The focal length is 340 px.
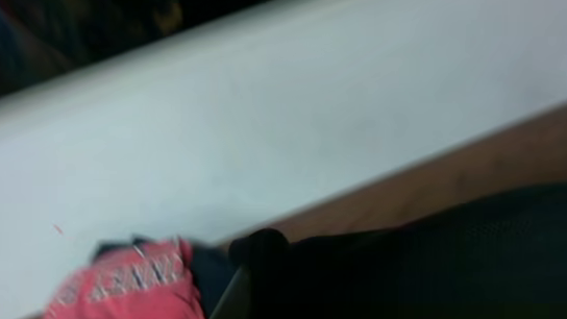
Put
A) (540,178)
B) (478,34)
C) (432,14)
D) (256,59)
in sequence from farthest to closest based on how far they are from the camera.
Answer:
1. (540,178)
2. (478,34)
3. (432,14)
4. (256,59)

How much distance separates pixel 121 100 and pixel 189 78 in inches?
3.95

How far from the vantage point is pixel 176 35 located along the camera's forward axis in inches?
18.57

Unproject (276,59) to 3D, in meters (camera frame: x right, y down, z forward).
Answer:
(-0.011, -0.149, 0.504)

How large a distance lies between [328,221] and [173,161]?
0.31 m

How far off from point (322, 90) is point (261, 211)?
26.1 cm

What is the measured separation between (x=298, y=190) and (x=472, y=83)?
382 millimetres

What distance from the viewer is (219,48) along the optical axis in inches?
18.63

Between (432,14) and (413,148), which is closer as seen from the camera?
(432,14)

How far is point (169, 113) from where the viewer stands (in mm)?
499

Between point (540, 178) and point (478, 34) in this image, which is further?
point (540, 178)

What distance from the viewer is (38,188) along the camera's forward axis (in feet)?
1.64

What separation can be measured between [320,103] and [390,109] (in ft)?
0.46

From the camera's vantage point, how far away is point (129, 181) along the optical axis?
0.54 meters

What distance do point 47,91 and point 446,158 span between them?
72.4 centimetres

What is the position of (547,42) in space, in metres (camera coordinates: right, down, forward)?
(0.489, -0.218, 0.642)

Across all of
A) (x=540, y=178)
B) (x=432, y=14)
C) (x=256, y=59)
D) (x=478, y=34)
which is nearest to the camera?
(x=256, y=59)

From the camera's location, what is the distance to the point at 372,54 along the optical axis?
548 millimetres

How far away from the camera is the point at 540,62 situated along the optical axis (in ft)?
2.18

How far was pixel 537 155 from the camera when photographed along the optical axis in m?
0.67

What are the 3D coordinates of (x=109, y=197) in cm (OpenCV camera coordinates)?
(-28.7, 6.3, 54.6)

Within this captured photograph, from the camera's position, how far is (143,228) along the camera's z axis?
0.60 metres

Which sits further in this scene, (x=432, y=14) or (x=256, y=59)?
(x=432, y=14)
